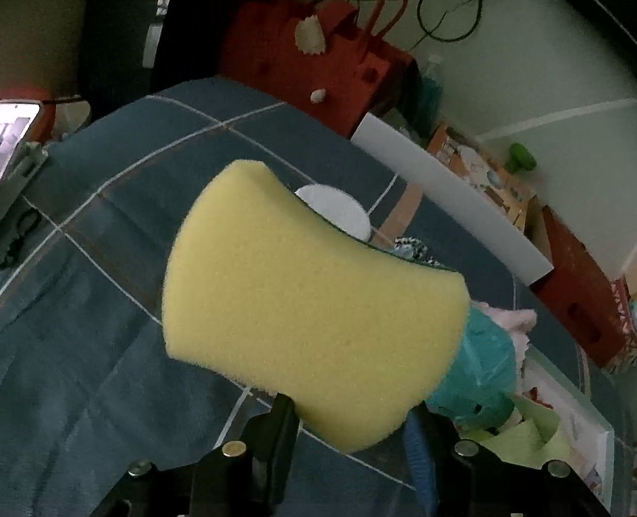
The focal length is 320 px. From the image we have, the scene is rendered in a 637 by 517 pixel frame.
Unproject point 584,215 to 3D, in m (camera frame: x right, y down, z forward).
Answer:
(0.681, -0.147, 0.615)

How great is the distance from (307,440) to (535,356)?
0.29 m

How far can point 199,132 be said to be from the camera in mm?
325

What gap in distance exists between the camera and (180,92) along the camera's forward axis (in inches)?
14.50

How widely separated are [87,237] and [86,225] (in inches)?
0.51

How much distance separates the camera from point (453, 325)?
91 millimetres

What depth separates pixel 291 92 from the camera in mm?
489

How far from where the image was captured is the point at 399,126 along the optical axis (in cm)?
50.1

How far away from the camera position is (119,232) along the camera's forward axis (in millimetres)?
221

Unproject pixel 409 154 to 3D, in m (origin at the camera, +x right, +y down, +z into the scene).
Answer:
(0.137, -0.165, 0.463)

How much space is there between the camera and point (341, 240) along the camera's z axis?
92 millimetres

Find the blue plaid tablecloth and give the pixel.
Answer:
(61, 325)

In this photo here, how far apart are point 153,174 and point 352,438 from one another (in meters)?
0.28

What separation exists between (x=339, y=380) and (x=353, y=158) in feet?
1.22

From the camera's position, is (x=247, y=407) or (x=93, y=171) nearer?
(x=247, y=407)

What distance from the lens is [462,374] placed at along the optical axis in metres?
0.17

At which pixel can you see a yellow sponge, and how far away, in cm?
(310,294), 8.9 cm

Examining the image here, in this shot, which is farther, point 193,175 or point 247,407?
point 193,175

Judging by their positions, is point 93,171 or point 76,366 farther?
point 93,171
